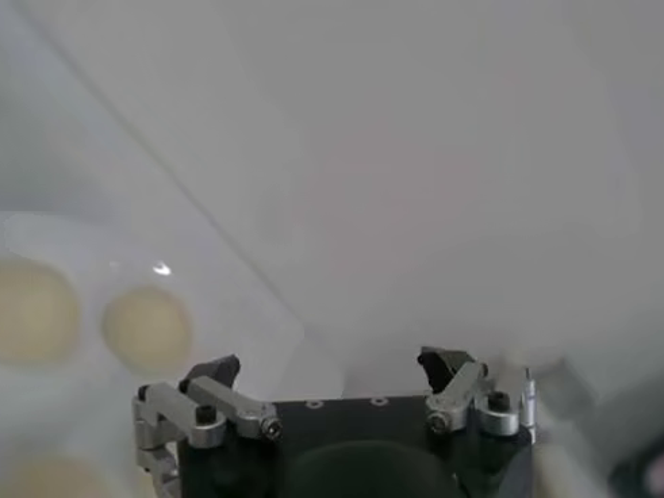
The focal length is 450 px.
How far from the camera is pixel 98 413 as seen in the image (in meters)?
0.325

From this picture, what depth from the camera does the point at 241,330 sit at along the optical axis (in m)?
0.549

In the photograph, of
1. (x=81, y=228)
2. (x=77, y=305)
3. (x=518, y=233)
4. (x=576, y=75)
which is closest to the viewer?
(x=77, y=305)

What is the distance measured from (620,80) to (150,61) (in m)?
0.576

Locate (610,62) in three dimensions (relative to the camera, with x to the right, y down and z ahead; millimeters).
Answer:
(306, -205, 508)

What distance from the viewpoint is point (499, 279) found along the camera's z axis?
1.974 feet

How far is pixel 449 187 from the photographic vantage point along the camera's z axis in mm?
577

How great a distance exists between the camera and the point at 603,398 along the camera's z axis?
62.4 cm

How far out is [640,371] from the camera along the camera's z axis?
1.987ft

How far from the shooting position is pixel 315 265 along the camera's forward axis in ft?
2.114

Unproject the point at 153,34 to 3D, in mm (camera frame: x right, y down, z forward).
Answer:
(-238, -285, 582)

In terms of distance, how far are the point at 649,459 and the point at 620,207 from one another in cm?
30.3

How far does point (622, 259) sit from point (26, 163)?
0.689m

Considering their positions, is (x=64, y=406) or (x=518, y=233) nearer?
(x=64, y=406)

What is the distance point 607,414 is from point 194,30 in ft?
2.505

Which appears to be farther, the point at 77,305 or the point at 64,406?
the point at 77,305

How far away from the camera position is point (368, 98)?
561 millimetres

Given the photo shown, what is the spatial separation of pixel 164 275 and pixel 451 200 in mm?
363

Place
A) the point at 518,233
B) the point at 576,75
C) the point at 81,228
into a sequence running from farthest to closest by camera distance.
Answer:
the point at 518,233 > the point at 576,75 > the point at 81,228

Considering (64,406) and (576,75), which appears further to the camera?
(576,75)

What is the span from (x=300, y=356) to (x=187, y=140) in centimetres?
34.5

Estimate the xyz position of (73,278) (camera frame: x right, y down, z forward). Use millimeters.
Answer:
(-228, 26, 379)

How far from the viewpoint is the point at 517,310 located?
2.003ft
